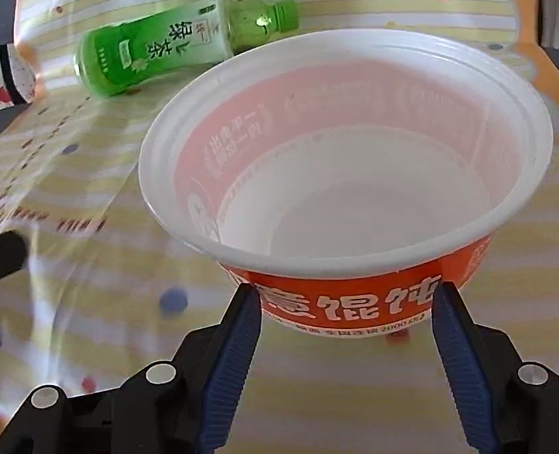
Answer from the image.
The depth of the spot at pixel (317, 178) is eighteen centimetres.
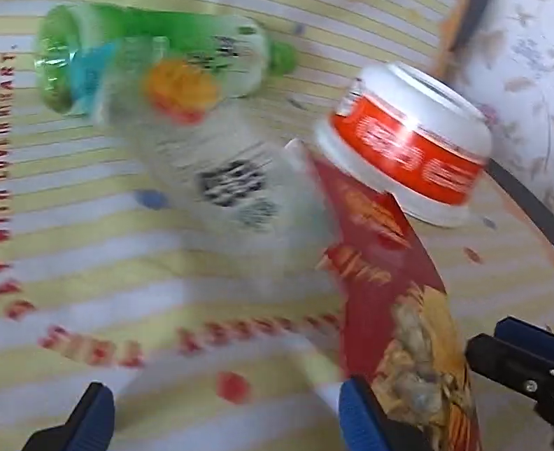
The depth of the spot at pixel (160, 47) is twenty-three centimetres.
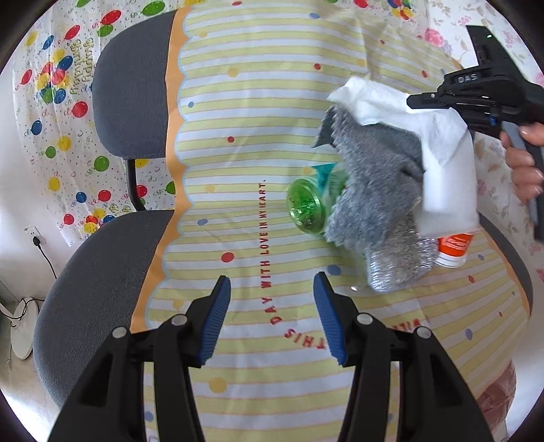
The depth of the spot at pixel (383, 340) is six centimetres.
